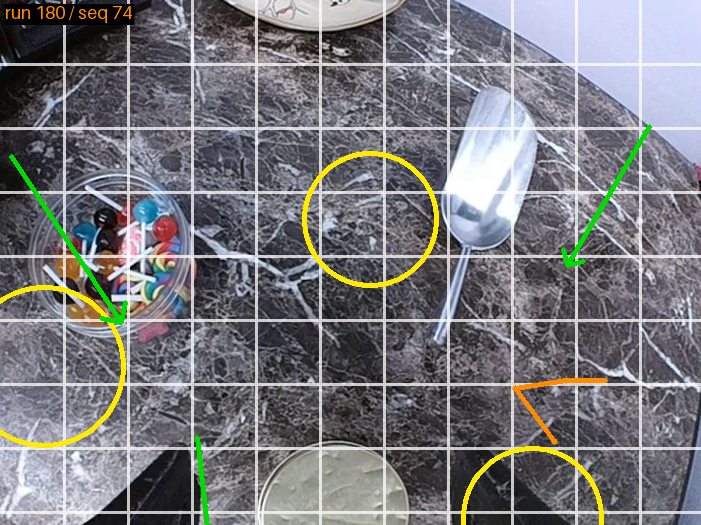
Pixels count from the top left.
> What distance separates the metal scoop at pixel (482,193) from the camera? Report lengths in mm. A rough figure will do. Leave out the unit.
256
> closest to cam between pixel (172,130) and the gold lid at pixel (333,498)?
gold lid at pixel (333,498)
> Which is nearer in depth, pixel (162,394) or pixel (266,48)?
pixel (162,394)
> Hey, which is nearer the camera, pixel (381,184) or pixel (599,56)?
pixel (381,184)
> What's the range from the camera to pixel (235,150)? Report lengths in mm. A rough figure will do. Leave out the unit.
274
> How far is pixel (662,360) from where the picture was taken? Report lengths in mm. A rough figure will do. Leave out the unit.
300
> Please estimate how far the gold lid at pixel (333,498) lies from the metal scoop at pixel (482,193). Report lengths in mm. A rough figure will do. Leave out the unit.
201
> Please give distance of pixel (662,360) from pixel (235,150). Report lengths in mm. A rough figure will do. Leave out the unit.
395
